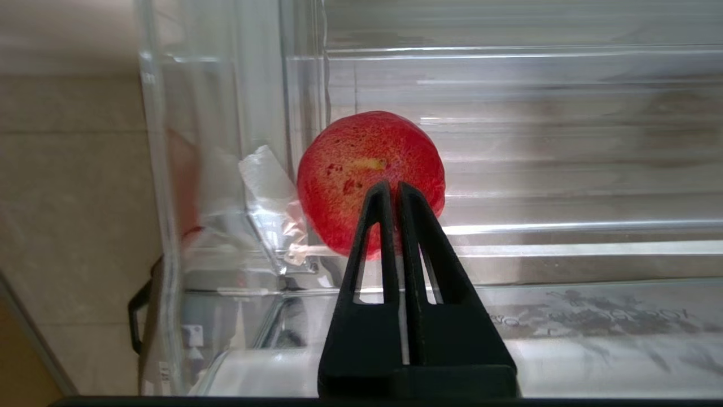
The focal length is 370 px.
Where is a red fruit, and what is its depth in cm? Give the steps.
Position in the image: (373, 147)
Endpoints: (302, 205), (435, 147)
Apparent size = √((435 - 302)² + (205 - 147)²) = 145 px
Actual size ≈ 6.6 cm
Depth = focal length × actual size / apparent size = 370 × 6.6 / 145 = 16.8 cm
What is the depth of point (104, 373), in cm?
125.3
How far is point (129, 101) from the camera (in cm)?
103.1
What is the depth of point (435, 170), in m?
0.17
